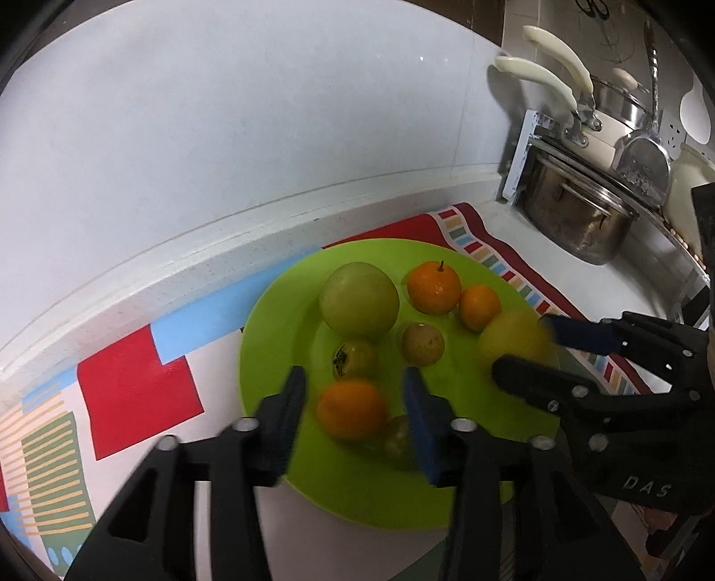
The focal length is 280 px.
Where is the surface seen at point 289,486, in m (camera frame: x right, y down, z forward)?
(-0.035, 0.100, 0.122)

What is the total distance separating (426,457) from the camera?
0.070 m

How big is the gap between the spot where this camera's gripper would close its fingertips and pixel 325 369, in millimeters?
42

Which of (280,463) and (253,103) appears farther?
(253,103)

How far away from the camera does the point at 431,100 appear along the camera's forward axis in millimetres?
214

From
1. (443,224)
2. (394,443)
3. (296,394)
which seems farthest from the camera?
(443,224)

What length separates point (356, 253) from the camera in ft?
0.747

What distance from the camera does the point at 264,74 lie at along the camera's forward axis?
128mm

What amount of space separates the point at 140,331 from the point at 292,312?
12.6 centimetres

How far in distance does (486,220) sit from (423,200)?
0.376 feet

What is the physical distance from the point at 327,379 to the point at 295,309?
0.054 meters

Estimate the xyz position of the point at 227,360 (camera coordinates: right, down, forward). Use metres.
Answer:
(-0.088, 0.040, 0.172)

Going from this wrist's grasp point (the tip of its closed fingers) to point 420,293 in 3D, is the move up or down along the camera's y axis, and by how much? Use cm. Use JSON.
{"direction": "up", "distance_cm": 4.2}

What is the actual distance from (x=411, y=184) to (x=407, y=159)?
29mm

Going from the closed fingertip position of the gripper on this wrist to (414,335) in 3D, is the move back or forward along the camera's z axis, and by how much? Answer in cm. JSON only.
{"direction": "forward", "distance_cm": 3.5}

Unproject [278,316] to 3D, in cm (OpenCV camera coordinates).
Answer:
(-5.1, 0.9, 18.0)

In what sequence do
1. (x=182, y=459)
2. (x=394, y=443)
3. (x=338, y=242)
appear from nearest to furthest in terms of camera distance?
1. (x=182, y=459)
2. (x=394, y=443)
3. (x=338, y=242)

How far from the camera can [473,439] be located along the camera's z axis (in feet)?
0.220

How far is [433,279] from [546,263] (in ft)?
0.685

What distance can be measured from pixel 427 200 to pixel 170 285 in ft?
0.882

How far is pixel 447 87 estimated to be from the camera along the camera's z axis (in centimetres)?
21.0

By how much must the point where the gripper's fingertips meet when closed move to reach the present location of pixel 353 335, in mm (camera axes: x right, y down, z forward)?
(0, -15, 34)

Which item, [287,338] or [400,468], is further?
[287,338]

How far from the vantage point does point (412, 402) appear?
0.093 metres

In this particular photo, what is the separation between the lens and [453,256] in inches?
9.20

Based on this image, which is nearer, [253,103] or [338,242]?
[253,103]

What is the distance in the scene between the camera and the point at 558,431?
0.140m
